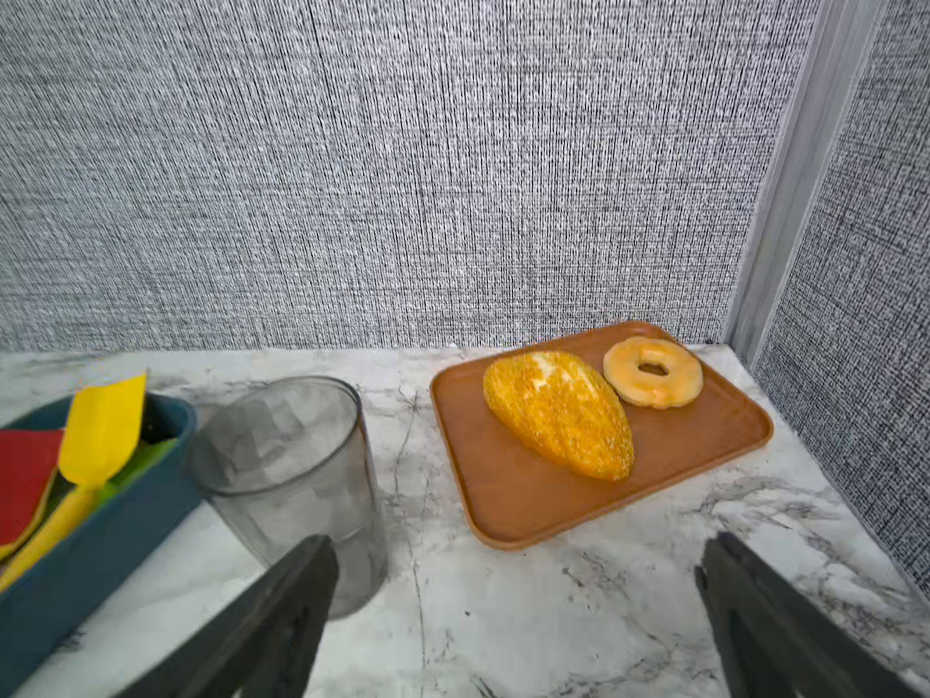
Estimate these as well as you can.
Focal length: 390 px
- Scanning the photo from its left edge to its right, does the centre come before or after the yellow scoop near (104, 413)?
- After
- Poking the storage box near (62, 590) so it moves away from the image's vertical centre line: left or right side?
- Right
